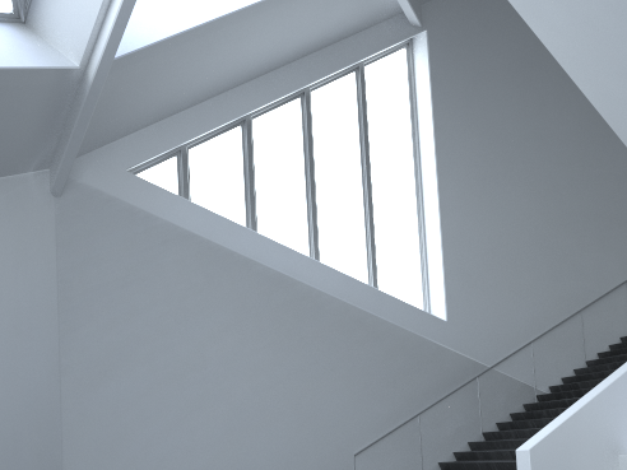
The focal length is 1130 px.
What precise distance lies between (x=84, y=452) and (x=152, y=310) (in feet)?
8.26

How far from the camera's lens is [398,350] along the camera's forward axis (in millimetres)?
20955

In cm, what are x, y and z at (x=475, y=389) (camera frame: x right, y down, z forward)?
(317, 301, 2177)

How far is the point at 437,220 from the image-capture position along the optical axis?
871 inches

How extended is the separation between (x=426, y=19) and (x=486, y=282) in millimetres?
5385

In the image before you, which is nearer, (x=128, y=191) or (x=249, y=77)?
(x=128, y=191)

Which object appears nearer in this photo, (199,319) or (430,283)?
(199,319)

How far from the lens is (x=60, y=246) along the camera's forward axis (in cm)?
1798

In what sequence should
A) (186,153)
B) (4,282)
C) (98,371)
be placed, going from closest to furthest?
(4,282) < (98,371) < (186,153)

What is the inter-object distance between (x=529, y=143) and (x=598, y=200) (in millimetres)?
2223

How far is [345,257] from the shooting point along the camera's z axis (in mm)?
21471

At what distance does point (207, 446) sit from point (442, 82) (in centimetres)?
887

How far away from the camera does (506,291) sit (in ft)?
74.3

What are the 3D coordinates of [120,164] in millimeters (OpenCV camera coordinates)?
(-3089, -1114, 18762)

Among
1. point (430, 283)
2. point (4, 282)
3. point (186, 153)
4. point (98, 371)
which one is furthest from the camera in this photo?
point (430, 283)

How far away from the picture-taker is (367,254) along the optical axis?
71.2ft

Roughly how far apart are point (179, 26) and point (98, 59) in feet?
6.41

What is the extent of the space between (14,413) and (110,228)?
3560 millimetres

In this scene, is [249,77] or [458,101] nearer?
[249,77]

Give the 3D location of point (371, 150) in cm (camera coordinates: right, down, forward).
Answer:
(114, -164, 2225)

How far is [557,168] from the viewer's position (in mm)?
24050

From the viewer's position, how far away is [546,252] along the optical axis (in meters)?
23.4

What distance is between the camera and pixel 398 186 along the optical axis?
2245 centimetres
